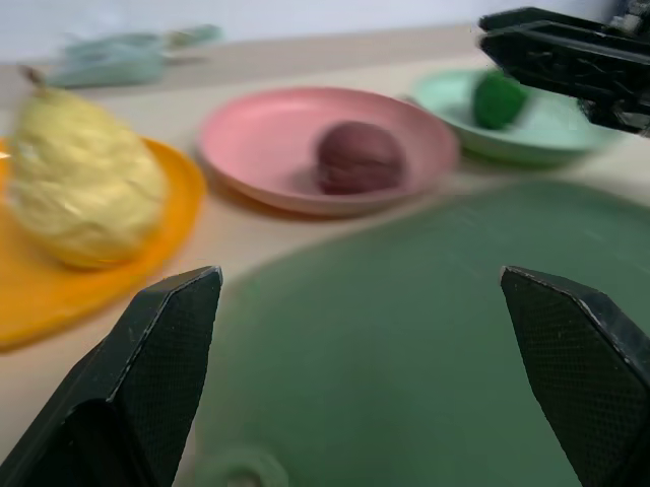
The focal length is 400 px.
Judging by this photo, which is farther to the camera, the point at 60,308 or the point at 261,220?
the point at 261,220

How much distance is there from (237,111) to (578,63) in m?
0.25

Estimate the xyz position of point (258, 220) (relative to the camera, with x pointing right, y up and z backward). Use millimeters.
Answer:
(-41, 15, -249)

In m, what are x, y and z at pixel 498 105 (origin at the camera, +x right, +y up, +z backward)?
(0.152, 0.124, -0.350)

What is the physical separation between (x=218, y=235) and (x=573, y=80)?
0.676 ft

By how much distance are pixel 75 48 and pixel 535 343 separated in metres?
0.62

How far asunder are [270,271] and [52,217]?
0.338 feet

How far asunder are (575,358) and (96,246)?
0.20 m

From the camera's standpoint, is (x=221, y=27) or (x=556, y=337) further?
(x=221, y=27)

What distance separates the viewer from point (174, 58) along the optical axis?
0.51 meters

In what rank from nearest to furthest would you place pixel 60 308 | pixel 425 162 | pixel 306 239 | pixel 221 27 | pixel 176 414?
1. pixel 176 414
2. pixel 60 308
3. pixel 306 239
4. pixel 425 162
5. pixel 221 27

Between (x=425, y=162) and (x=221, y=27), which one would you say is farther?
(x=221, y=27)

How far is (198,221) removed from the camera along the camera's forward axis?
0.806 feet

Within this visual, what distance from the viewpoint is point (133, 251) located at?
0.673 ft

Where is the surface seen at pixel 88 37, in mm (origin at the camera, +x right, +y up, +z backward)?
(-303, 268, -507)

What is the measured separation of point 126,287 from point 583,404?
0.617ft

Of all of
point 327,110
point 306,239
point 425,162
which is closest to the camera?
point 306,239

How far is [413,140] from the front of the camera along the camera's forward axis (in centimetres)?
33.4

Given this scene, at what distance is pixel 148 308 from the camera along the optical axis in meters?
0.07

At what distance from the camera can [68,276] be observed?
0.20 metres

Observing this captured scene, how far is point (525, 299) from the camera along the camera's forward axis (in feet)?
0.30

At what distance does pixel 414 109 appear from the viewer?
34.7cm

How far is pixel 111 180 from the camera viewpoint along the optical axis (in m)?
0.18
